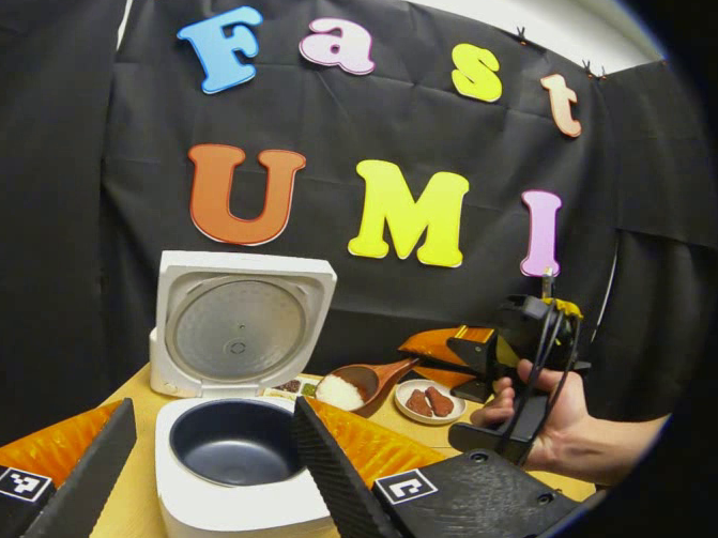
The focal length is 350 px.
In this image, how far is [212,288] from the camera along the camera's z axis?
1.203 feet

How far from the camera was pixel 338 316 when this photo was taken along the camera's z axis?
93.0 centimetres

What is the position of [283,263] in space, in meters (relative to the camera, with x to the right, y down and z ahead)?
(-0.092, -0.007, 0.409)

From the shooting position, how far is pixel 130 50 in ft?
2.097

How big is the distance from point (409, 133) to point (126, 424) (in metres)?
0.984

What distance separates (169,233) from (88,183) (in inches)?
10.72

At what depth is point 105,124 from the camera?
651 millimetres

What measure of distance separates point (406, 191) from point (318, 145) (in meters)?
0.281

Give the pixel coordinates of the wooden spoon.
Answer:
(360, 385)

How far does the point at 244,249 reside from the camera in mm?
862

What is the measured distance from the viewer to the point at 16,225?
43.3cm

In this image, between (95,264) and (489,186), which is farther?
(489,186)

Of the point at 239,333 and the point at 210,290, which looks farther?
the point at 239,333

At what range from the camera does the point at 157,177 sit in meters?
0.753

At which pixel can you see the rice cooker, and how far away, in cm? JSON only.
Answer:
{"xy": [240, 449], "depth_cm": 45.0}

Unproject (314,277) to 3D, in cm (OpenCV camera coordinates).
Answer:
(-5.6, 1.2, 42.5)

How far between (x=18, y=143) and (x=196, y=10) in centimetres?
73.3

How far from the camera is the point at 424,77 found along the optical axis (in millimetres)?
884

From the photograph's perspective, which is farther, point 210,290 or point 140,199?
point 140,199
